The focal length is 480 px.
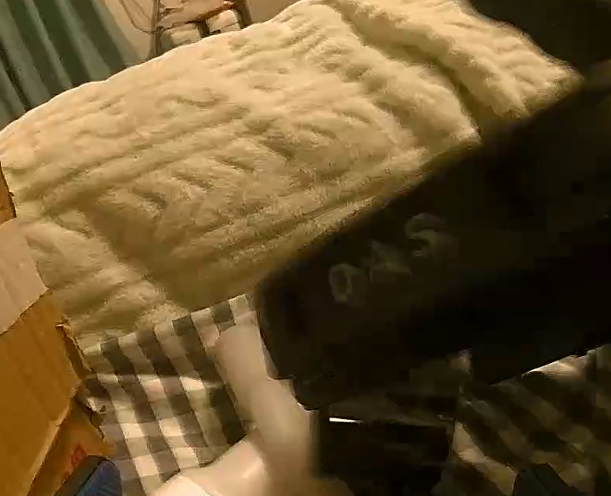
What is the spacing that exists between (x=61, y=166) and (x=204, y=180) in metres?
0.09

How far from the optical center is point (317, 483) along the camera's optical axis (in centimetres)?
15.6

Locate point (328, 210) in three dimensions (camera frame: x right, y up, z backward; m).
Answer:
(0.012, 0.020, -0.254)

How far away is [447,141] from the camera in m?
0.25

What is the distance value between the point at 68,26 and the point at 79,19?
0.218 feet

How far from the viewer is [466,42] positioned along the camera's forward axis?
0.26 m

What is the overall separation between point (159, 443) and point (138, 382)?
3.4cm

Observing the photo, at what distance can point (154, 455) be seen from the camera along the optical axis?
0.21 meters

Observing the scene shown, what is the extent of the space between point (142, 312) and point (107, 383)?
42 millimetres

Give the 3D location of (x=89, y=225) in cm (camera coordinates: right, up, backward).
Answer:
(-11.4, 1.5, -23.8)

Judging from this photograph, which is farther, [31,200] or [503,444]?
[31,200]

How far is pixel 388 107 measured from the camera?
0.26 m

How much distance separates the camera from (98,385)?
222 millimetres

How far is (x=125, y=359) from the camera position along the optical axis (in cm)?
22.6

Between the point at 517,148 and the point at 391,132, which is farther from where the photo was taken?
the point at 391,132

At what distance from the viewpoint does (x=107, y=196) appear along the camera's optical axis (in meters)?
0.25

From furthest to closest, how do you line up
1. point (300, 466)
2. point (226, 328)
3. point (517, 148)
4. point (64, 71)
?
point (64, 71)
point (226, 328)
point (300, 466)
point (517, 148)

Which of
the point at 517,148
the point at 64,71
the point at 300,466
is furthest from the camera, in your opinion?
the point at 64,71

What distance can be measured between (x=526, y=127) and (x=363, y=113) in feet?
0.67

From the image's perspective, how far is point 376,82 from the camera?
0.26 meters

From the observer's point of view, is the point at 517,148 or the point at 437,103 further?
the point at 437,103

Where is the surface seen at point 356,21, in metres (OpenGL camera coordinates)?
(0.031, 0.146, -0.282)

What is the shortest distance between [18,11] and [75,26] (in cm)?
26.4
